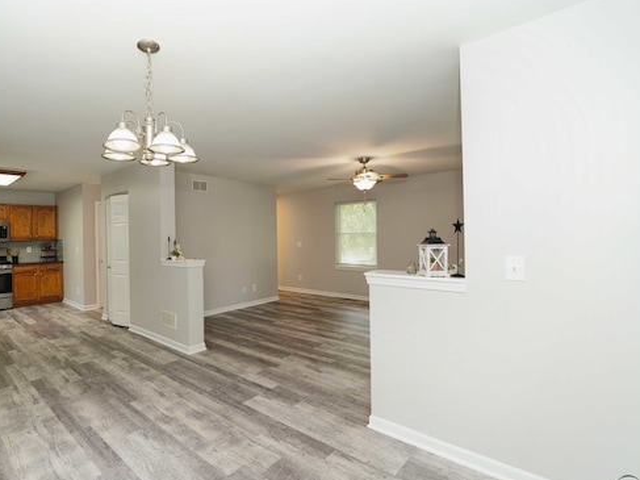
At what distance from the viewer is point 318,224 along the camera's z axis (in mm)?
7859

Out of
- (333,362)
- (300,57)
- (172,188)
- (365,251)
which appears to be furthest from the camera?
(365,251)

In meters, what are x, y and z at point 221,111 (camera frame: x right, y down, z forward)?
(-0.90, -1.16, 2.86)

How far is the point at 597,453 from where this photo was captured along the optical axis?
1739 millimetres

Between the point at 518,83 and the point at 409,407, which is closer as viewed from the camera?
the point at 518,83

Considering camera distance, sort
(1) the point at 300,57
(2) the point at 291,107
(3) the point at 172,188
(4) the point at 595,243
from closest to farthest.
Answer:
(4) the point at 595,243, (1) the point at 300,57, (2) the point at 291,107, (3) the point at 172,188

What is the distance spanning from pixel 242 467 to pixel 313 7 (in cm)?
262

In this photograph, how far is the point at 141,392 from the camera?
290cm

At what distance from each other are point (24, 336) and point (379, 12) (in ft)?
20.0

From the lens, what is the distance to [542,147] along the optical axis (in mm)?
1845

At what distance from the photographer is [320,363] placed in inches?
144

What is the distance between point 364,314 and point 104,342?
161 inches

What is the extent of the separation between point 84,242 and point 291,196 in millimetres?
4640

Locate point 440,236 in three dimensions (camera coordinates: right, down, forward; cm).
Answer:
(226, -8, 632)

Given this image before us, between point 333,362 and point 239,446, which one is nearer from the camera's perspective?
point 239,446

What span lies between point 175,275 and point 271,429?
2.51 m

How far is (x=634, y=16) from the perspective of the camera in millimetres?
1618

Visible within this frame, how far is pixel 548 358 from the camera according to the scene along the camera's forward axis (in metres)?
1.83

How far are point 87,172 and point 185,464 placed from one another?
5.08 m

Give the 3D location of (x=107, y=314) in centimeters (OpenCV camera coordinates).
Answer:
(-371, 129, 541)

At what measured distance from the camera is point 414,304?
2.23m

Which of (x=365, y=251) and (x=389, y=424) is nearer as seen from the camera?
(x=389, y=424)

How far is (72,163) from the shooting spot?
4.48 m
